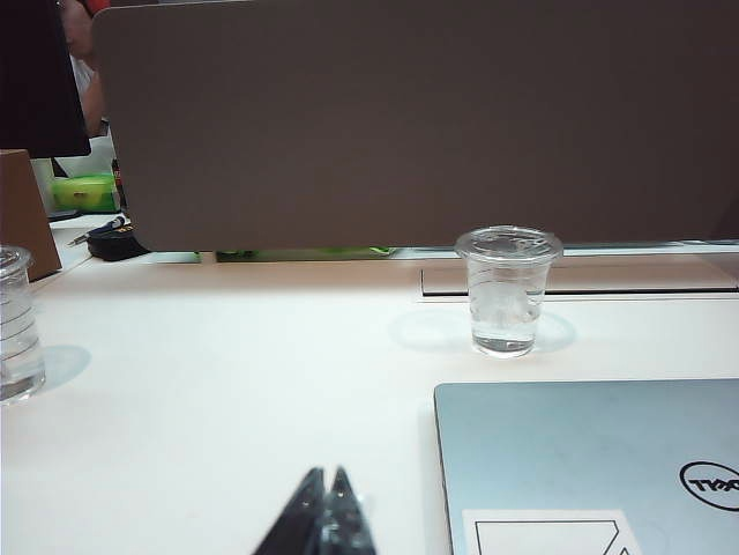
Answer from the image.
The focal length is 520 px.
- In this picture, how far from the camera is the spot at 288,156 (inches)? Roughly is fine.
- The camera is separated from the spot at 288,156 by 27 in.
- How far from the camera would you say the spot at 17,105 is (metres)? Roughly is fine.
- The depth of the spot at 17,105 is 0.81 m.
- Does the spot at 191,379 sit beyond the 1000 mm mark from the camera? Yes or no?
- no
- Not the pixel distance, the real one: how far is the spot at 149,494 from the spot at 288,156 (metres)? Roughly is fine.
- The segment joining the spot at 149,494 and the spot at 288,156 has a length of 0.46 m.
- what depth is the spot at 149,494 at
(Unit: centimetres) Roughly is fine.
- In this image, the depth of the spot at 149,494 is roughly 35 cm.
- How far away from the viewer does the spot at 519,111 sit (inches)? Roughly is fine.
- In this image, the depth of the spot at 519,111 is roughly 26 in.
